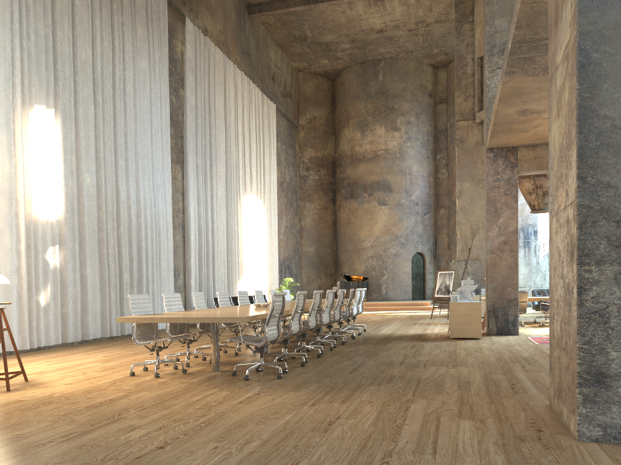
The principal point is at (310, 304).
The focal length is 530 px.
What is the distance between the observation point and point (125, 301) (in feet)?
39.5

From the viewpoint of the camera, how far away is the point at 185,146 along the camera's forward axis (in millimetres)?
14914

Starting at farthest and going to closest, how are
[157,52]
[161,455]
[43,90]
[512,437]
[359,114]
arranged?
[359,114], [157,52], [43,90], [512,437], [161,455]

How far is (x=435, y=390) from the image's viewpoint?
17.7ft

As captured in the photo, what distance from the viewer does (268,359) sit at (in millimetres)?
8003

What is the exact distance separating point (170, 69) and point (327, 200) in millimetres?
13389

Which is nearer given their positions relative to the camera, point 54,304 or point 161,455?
point 161,455

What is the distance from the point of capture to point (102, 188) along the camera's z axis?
11.2m

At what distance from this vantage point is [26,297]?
9.19 m

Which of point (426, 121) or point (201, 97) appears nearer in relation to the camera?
point (201, 97)

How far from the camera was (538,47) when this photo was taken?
247 inches

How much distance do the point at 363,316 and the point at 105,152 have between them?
10064 mm

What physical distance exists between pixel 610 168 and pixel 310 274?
2298 centimetres

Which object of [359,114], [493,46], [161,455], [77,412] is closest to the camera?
[161,455]

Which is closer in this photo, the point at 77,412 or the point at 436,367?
the point at 77,412

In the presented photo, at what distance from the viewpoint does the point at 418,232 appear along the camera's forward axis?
25.1m

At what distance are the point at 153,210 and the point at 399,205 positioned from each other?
1434 centimetres

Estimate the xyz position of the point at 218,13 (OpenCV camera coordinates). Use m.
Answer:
(-2.98, -9.47, 17.29)

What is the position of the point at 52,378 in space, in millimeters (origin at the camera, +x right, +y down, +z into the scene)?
(-3215, 919, 6640)

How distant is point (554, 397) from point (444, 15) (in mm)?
20540

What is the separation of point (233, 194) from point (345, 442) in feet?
50.0

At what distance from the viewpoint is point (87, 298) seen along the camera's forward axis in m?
10.7

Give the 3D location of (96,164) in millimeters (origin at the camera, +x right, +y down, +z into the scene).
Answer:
(-4479, -2919, 11135)
